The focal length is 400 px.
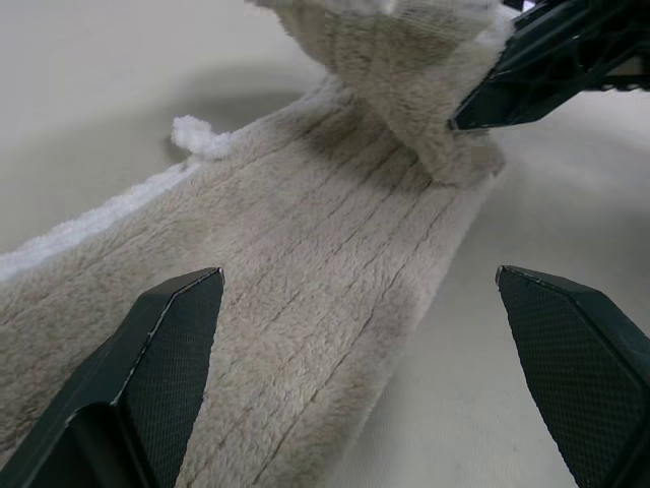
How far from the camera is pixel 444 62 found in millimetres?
123

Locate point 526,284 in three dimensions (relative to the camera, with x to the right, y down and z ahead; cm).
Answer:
(4.6, 0.9, 9.0)

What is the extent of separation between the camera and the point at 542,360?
3.23 inches

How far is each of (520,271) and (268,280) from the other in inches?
2.71

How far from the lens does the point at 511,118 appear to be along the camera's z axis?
13.3cm

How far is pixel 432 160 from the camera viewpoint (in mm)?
153

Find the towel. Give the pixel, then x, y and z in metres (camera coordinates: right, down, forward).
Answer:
[304,306], at (-0.006, 0.018, 0.118)

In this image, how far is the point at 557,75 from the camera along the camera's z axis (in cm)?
12.6

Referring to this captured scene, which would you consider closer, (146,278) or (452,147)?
(146,278)

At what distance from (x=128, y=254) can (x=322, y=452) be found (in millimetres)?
76

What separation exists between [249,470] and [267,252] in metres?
0.06

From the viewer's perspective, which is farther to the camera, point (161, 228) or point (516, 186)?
point (516, 186)

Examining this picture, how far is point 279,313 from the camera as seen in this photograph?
115 millimetres

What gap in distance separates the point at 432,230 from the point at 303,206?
0.05 meters

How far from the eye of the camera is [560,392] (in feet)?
0.25

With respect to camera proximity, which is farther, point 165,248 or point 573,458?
point 165,248

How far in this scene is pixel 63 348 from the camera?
9.3 centimetres

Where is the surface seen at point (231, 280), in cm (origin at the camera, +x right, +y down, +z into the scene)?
(-2.8, 1.0, 11.8)
